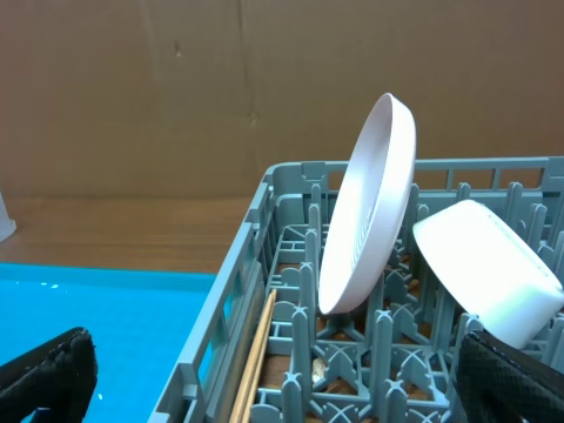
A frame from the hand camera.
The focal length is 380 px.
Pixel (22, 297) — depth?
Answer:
427 mm
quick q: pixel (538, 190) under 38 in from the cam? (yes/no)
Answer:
Yes
